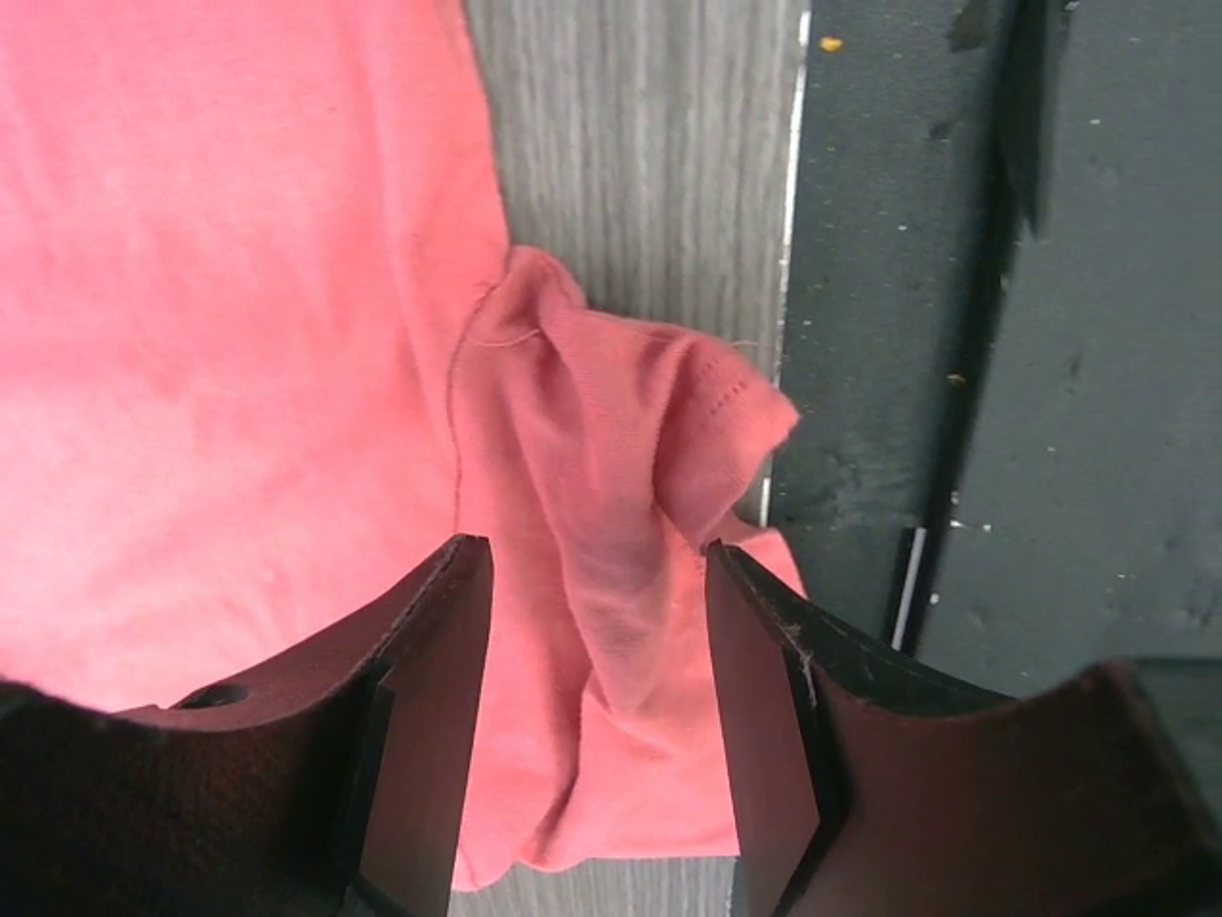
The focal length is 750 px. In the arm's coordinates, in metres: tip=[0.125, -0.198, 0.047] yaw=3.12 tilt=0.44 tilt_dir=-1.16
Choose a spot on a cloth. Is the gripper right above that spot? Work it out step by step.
Cloth: pixel (291, 367)
Where the gripper would land: (611, 511)
Offset right in the image ≈ -0.080 m
Offset up in the image ≈ 0.022 m
Image right, in the arm's axes = (cos(yaw), sin(yaw)) = (cos(3.12), sin(3.12)) = (-1.000, 0.022)
Image up, in the arm's axes = (-sin(yaw), cos(yaw)) = (-0.022, -1.000)
Move = offset right · image right + offset up · image up = -0.080 · (-1.000, 0.022) + 0.022 · (-0.022, -1.000) = (0.080, -0.024) m
Goal = tip + move = (0.125, -0.198) + (0.080, -0.024) = (0.205, -0.222) m
Length of the move = √(0.080² + (-0.024)²) = 0.084 m
Lined up (within 0.02 m)? 0.084 ≥ 0.02, so no
